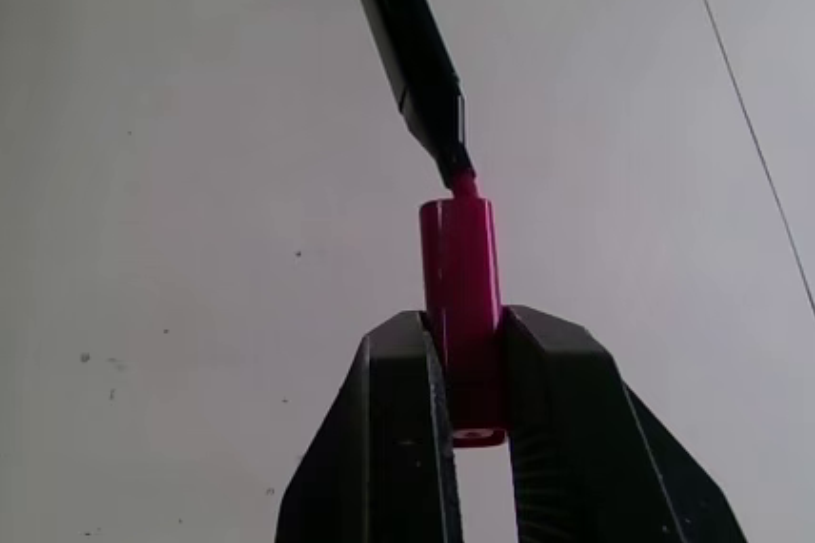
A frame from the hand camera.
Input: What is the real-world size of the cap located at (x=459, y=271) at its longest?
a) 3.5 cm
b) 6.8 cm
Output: a) 3.5 cm
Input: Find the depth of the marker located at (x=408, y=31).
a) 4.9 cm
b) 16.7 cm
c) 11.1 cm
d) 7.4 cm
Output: c) 11.1 cm
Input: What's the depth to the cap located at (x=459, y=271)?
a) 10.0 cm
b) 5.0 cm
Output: a) 10.0 cm
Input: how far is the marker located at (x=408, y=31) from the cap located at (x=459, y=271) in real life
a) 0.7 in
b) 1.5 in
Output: b) 1.5 in
